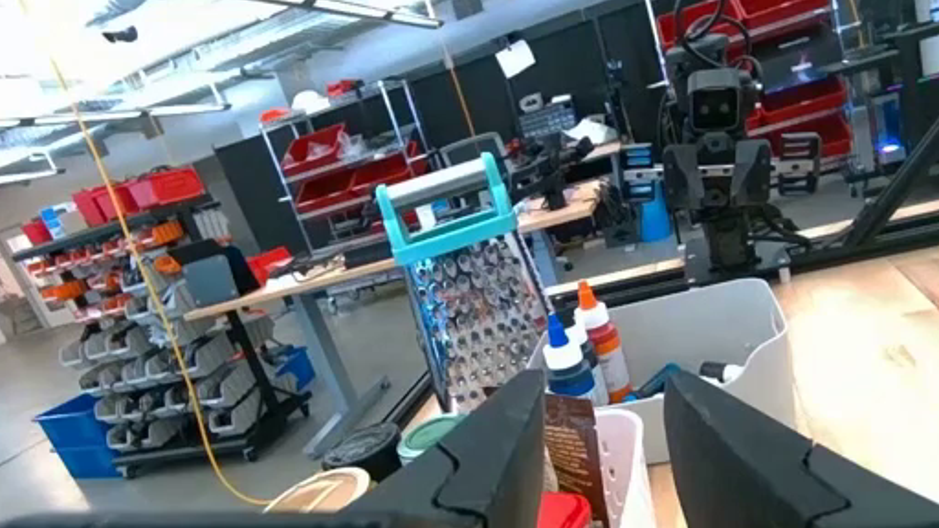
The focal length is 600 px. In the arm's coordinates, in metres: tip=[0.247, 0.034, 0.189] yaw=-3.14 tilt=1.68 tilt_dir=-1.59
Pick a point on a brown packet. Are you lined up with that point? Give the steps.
Brown packet: at (571, 422)
Where the gripper would land, going straight down: below the image
Error right in the image ≈ -0.025 m
Error up in the image ≈ 0.172 m
Image right, in the arm's axes = (cos(yaw), sin(yaw)) = (cos(-3.14), sin(-3.14)) = (-1.000, -0.002)
Image up, in the arm's axes = (-sin(yaw), cos(yaw)) = (0.002, -1.000)
Move = error right × image right + error up × image up = -0.025 × (-1.000, -0.002) + 0.172 × (0.002, -1.000) = (0.025, -0.172) m
Target = tip + move = (0.247, 0.034) + (0.025, -0.172) = (0.272, -0.138) m
Length of the move = √(0.025² + (-0.172)²) = 0.174 m
Lined up (within 0.02 m)? 0.174 ≥ 0.02, so no
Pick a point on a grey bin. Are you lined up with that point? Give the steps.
Grey bin: at (714, 323)
Where the gripper would land, going straight down: below the image
Error right in the image ≈ 0.099 m
Error up in the image ≈ 0.405 m
Image right, in the arm's axes = (cos(yaw), sin(yaw)) = (cos(-3.14), sin(-3.14)) = (-1.000, -0.002)
Image up, in the arm's axes = (-sin(yaw), cos(yaw)) = (0.002, -1.000)
Move = error right × image right + error up × image up = 0.099 × (-1.000, -0.002) + 0.405 × (0.002, -1.000) = (-0.098, -0.405) m
Target = tip + move = (0.247, 0.034) + (-0.098, -0.405) = (0.149, -0.371) m
Length of the move = √((-0.098)² + (-0.405)²) = 0.417 m
Lined up (within 0.02 m)? 0.417 ≥ 0.02, so no
